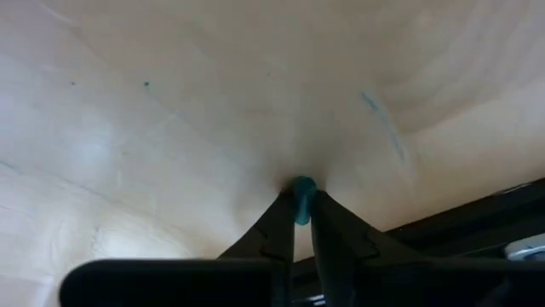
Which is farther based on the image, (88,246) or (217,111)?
(88,246)

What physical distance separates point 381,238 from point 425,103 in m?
0.04

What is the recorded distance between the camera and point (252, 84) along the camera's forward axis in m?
0.06

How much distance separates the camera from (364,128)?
74 mm

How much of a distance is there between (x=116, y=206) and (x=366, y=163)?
83 millimetres

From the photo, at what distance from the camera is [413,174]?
0.304 ft

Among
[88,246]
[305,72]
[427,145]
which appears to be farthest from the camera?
[88,246]

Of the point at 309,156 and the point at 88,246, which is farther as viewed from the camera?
the point at 88,246

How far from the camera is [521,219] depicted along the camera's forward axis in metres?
0.11

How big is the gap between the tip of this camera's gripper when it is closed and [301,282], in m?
0.06

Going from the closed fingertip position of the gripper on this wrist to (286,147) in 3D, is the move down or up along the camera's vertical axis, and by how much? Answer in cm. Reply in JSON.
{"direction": "up", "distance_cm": 2.1}

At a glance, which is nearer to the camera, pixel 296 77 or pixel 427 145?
pixel 296 77

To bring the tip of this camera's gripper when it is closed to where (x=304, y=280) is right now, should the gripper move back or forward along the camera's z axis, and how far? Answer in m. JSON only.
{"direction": "forward", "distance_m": 0.032}

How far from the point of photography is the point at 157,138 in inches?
2.80

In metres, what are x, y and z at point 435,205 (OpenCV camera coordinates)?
(0.066, 0.020, 0.111)

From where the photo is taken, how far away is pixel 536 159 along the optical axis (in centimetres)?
9.4

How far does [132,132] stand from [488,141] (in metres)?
0.10

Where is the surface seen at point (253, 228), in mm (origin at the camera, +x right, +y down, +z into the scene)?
(-5, 19, 73)

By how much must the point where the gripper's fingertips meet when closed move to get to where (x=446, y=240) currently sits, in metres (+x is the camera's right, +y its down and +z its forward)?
(0.066, 0.019, 0.012)

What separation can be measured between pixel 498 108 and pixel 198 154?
8.4 centimetres

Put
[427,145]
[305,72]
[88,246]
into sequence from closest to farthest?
[305,72]
[427,145]
[88,246]

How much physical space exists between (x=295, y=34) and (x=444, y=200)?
0.309 feet

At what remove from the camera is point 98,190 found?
0.276ft

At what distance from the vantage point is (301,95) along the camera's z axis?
0.06 metres

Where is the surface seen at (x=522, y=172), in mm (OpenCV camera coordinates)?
(91, 6, 99)

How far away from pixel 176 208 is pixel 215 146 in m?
0.04

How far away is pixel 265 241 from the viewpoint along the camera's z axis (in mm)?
65
